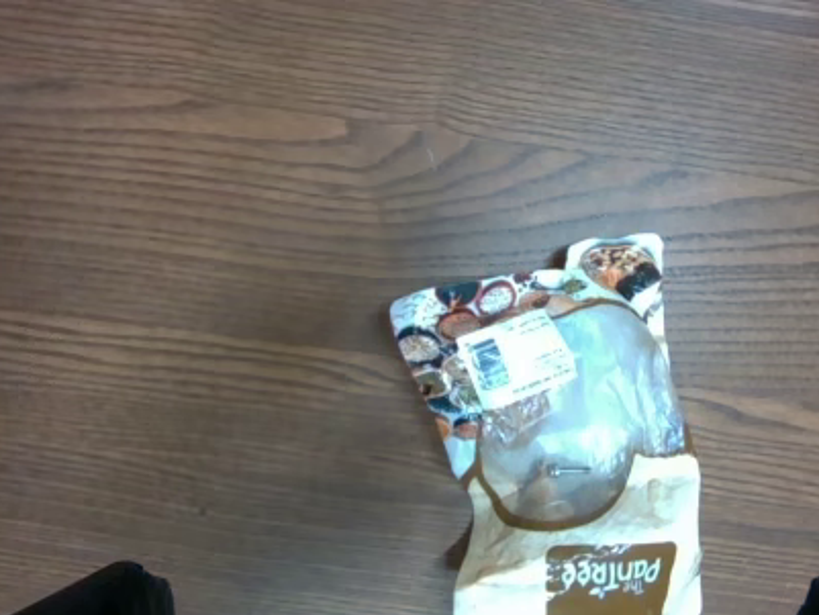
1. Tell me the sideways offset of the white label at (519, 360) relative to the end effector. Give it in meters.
right by 0.02
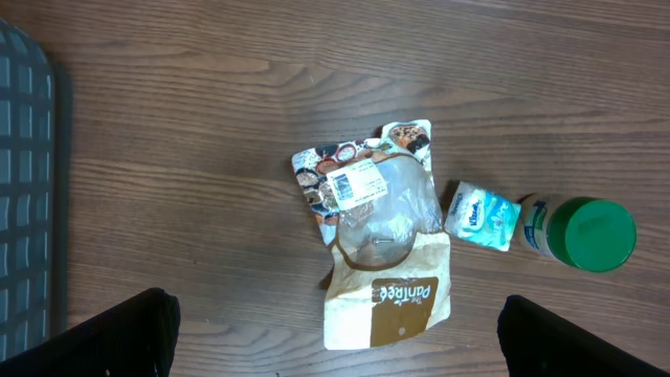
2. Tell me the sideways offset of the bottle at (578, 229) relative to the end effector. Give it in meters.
right by 0.21
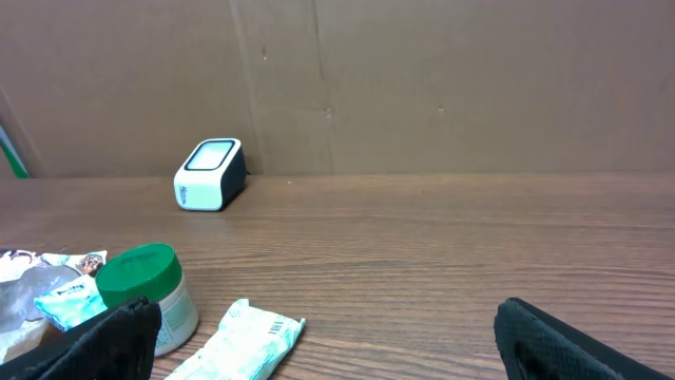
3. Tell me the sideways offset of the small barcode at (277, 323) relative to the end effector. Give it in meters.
left by 0.05
